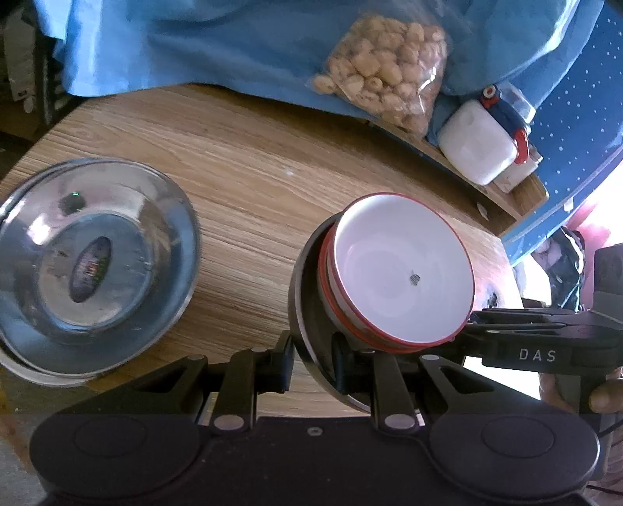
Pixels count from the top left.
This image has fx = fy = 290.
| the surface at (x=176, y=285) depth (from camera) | 15.7cm. |
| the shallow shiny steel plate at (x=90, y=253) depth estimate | 15.6cm. |
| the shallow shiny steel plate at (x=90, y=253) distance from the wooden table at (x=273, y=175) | 19.4cm. |
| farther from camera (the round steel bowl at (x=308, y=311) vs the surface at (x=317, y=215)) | The surface at (x=317, y=215). |
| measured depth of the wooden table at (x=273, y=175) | 29.0cm. |
